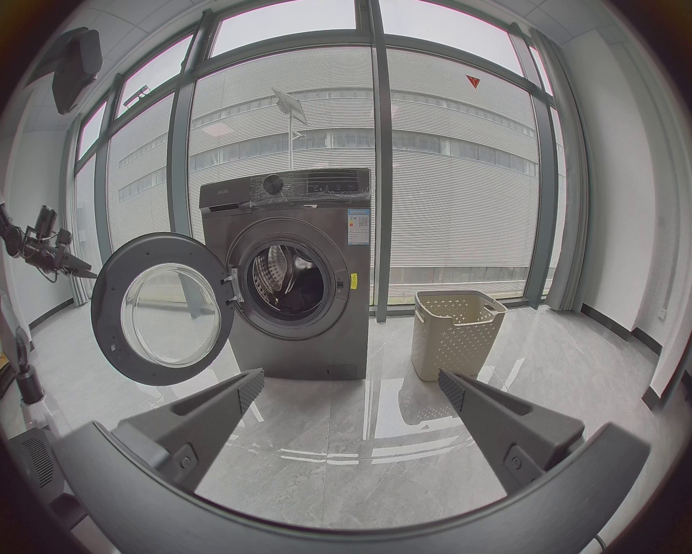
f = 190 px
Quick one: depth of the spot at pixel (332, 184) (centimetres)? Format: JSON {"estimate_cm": 52}
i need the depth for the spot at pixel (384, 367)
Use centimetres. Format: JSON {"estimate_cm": 85}
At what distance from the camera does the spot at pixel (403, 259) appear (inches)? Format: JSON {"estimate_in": 49}
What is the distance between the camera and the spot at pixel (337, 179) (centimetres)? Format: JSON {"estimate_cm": 51}
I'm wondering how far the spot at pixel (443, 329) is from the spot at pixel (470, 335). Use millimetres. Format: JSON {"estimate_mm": 140}
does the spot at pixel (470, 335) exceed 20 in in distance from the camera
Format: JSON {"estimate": true}
